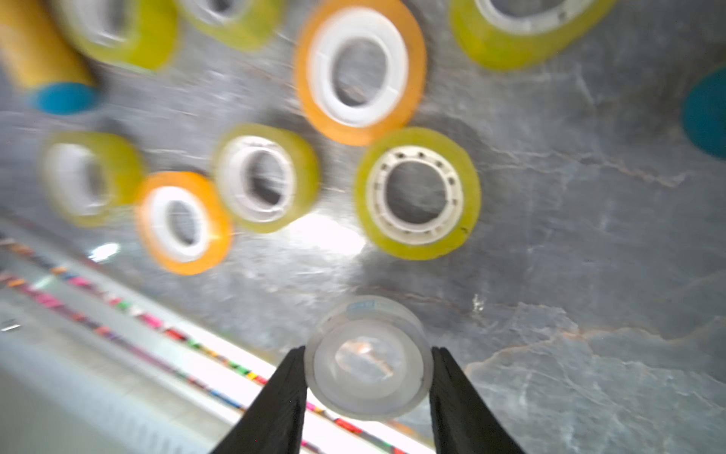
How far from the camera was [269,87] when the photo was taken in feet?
0.393

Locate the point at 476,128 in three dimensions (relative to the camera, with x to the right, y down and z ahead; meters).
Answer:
(0.046, -0.036, 0.105)

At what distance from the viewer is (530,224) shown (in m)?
0.109

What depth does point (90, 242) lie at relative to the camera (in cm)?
16.5

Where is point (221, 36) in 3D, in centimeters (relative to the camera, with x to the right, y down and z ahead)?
(-6.1, -7.4, 10.9)

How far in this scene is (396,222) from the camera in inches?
4.31

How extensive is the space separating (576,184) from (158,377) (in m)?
0.270

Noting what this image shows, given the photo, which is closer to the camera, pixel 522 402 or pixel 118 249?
pixel 522 402

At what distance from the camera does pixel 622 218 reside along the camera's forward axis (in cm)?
10.1

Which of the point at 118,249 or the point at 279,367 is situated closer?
the point at 279,367

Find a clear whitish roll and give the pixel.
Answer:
(366, 377)

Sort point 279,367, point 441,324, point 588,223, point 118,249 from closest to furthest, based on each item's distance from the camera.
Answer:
point 279,367, point 588,223, point 441,324, point 118,249

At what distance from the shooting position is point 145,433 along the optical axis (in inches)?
7.55

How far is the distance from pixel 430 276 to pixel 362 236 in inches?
1.47

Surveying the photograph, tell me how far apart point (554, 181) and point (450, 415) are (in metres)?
0.091

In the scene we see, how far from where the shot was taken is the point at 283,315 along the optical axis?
0.145 m

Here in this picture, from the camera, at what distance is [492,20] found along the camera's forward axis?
0.085 m

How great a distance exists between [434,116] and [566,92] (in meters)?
0.049
